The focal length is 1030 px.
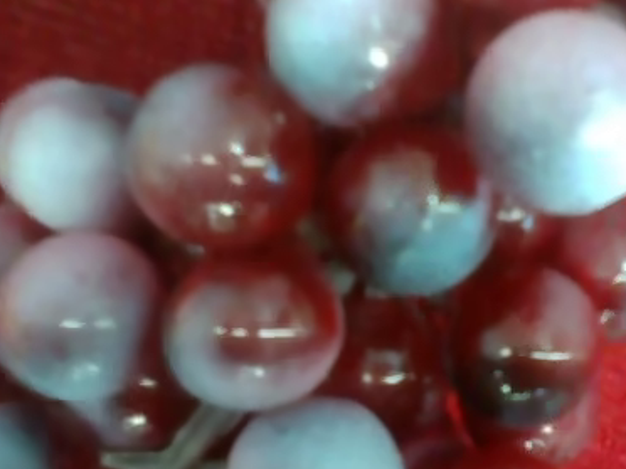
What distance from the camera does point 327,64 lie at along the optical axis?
10.7 centimetres

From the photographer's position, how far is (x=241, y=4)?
0.15 m

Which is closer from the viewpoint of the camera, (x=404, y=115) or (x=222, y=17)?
(x=404, y=115)

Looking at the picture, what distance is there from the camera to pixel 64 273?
117 millimetres

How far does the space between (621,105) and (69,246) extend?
0.06 m

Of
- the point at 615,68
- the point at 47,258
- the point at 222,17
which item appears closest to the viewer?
the point at 615,68

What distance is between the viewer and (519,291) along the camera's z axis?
0.377 ft

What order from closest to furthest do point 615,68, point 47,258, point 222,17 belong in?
point 615,68 < point 47,258 < point 222,17

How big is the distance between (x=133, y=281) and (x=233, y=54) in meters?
0.04

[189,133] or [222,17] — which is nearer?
[189,133]

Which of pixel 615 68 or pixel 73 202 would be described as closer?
pixel 615 68

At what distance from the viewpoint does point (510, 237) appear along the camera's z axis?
118mm

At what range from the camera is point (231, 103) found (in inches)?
4.27

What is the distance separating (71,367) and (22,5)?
2.32 inches

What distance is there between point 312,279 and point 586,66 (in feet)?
0.12

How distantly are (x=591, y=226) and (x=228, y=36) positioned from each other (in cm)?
5.8

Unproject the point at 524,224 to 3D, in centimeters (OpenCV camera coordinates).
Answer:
(2.4, -0.1, 11.8)

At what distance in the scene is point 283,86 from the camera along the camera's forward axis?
0.367 ft

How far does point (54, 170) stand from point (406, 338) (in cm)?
4.5

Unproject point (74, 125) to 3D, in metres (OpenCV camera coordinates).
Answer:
(-0.028, -0.013, 0.123)

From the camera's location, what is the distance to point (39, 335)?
115 mm

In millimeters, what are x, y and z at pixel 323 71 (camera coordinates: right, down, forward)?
(1, -17, 108)

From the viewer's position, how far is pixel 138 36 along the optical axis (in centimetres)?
14.8
